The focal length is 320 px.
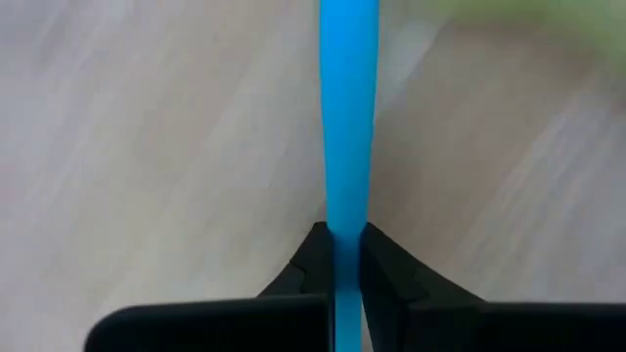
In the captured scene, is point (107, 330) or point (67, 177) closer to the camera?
point (107, 330)

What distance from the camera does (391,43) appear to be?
0.107m

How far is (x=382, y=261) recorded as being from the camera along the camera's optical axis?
0.076 meters

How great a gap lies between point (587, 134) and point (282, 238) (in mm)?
111

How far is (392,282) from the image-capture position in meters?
0.066

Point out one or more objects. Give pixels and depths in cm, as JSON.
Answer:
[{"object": "handle", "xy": [348, 108], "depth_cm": 8.5}]

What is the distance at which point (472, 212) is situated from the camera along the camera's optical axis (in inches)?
4.34

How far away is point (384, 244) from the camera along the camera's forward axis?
8.7 centimetres

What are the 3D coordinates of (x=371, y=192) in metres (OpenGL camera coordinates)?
(0.020, -0.005, -0.112)

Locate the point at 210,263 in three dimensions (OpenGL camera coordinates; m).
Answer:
(-0.039, -0.031, -0.117)

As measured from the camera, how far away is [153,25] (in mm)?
111

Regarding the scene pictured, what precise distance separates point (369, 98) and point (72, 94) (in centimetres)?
10.7

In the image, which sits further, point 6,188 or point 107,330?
point 6,188

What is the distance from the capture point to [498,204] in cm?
11.0

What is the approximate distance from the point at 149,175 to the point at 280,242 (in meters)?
0.054

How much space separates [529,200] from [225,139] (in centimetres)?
10.9

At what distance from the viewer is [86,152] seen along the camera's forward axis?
11.6cm
